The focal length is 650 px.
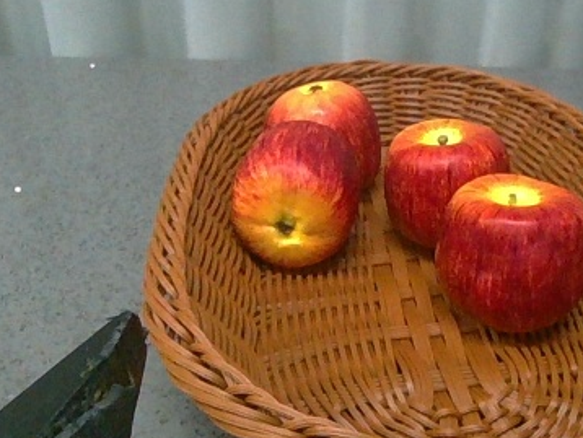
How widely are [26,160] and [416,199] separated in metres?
0.30

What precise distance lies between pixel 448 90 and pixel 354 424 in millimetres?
262

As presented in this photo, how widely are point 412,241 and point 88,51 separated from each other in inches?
18.72

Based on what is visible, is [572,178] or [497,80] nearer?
[572,178]

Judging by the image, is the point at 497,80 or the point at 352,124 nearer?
the point at 352,124

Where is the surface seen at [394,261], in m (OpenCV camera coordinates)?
(0.057, 0.023, 0.352)

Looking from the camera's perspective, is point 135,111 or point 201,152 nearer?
point 201,152

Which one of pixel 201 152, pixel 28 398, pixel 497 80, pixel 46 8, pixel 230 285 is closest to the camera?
pixel 28 398

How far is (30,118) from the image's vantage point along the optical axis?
1.824 feet

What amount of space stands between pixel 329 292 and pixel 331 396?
0.07 meters

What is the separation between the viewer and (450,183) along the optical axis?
316mm

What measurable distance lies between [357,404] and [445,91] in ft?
0.82

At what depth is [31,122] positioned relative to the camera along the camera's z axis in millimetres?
546

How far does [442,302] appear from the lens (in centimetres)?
32.3

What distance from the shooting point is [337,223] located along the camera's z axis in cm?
32.3

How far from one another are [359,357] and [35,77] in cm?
48.4

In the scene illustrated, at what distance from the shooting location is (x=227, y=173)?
0.35 meters

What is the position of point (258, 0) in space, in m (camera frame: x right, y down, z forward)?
(-0.034, -0.225, 0.665)

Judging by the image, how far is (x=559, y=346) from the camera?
0.957ft

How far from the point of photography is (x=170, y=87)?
2.002ft

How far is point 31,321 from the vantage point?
1.112 feet

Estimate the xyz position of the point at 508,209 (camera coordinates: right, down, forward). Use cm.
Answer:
(9.3, -0.4, 27.2)

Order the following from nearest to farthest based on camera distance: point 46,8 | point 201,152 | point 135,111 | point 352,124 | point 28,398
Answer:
point 28,398
point 201,152
point 352,124
point 135,111
point 46,8
